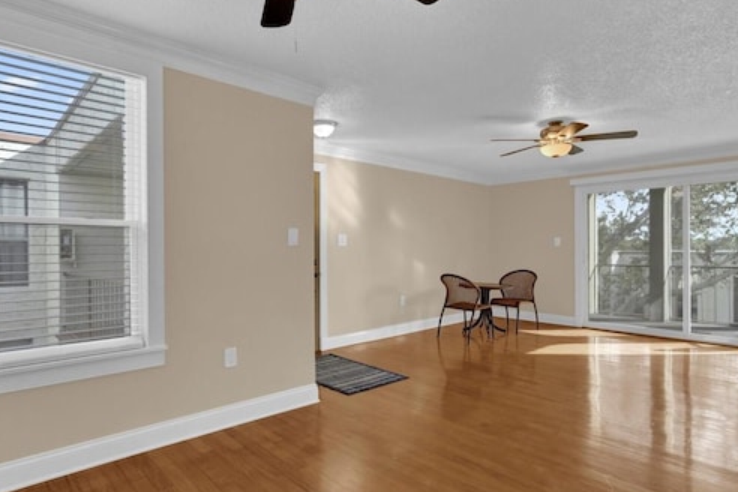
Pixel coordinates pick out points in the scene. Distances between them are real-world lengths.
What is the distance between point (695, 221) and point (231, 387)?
594cm

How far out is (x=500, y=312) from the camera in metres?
7.70

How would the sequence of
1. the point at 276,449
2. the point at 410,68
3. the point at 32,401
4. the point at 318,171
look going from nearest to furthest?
the point at 32,401 < the point at 276,449 < the point at 410,68 < the point at 318,171

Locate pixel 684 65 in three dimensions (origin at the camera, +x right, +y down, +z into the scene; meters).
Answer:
(2.07, -1.19, 3.05)

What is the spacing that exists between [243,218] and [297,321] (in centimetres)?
89

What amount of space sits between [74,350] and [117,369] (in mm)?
251

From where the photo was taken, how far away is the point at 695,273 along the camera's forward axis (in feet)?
19.2

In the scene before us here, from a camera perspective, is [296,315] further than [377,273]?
No

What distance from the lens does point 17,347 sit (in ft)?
7.08

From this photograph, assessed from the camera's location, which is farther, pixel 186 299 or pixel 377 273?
pixel 377 273

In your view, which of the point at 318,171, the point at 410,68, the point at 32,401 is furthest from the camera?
the point at 318,171

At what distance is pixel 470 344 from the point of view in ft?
18.1

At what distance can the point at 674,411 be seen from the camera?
3.31 m

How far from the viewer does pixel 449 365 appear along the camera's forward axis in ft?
14.8

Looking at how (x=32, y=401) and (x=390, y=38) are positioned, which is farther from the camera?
(x=390, y=38)

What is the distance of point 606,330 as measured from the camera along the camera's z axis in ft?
21.2

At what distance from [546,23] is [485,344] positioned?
3.93 meters

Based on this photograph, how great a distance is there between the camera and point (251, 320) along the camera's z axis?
119 inches

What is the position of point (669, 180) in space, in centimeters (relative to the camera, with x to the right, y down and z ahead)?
(388, -84, 598)

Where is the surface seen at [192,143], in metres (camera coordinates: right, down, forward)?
(-1.13, -0.66, 2.75)

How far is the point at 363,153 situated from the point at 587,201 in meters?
3.55

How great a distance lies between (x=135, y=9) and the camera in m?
2.22

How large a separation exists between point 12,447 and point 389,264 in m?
4.38
